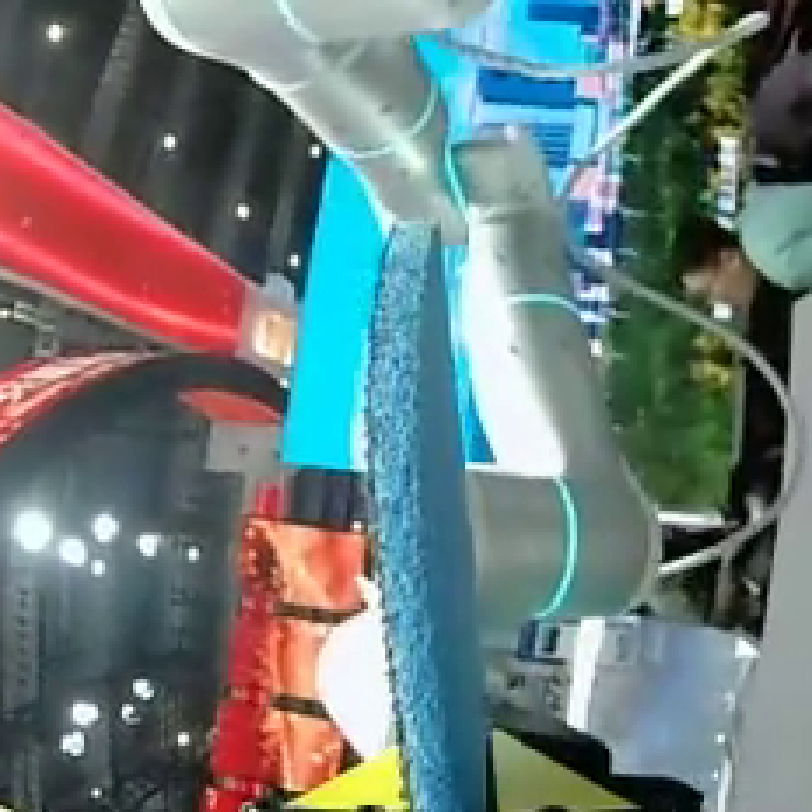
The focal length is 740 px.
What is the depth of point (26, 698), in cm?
494.1
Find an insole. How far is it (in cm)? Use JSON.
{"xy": [414, 540], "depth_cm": 8.1}
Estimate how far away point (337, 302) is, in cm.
233.4
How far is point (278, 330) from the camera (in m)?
7.286
